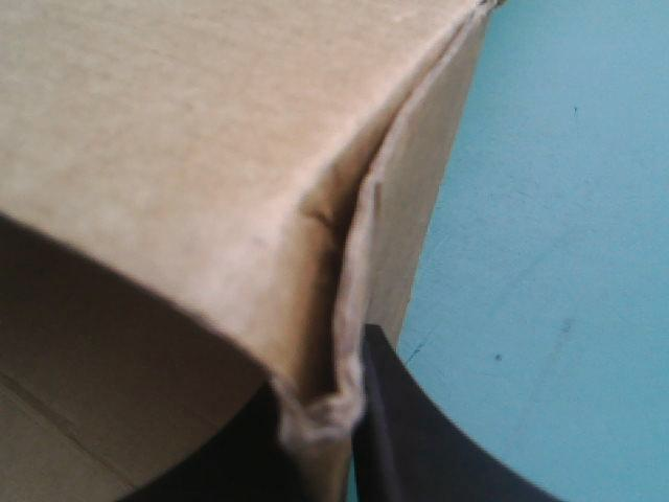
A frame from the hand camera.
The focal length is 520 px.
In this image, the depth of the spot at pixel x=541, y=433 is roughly 22.3 cm.
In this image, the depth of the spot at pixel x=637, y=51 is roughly 32.8 cm.
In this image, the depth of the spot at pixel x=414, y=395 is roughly 8.8 cm.
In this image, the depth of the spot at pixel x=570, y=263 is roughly 26.2 cm.
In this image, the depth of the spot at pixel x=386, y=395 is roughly 8.7 cm.
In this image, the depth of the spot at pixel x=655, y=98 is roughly 30.9 cm.
